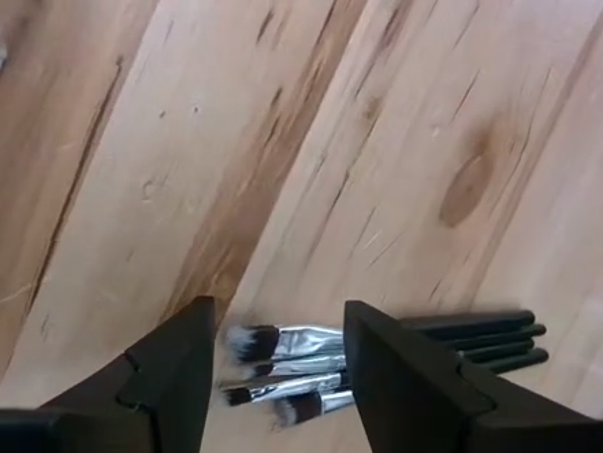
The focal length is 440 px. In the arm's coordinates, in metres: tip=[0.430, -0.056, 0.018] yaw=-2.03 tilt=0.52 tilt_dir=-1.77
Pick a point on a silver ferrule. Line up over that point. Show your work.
Silver ferrule: pixel (305, 340)
Where the gripper would land: (278, 326)
Gap right in the picture: about 0.009 m
Gap up in the picture: about -0.005 m
Picture right, in the arm's axes = (cos(yaw), sin(yaw)) = (cos(-2.03), sin(-2.03)) = (-0.443, -0.896)
Picture up, in the arm's axes = (-sin(yaw), cos(yaw)) = (0.896, -0.443)
Move = gap right * picture right + gap up * picture up = 0.009 * (-0.443, -0.896) + (-0.005) * (0.896, -0.443) = (-0.008, -0.006) m
Target = tip + move = (0.430, -0.056) + (-0.008, -0.006) = (0.422, -0.062) m
Length of the move = sqrt((-0.008)^2 + (-0.006)^2) = 0.010 m
Lined up before moving (within 0.02 m)? 0.010 < 0.02, so yes
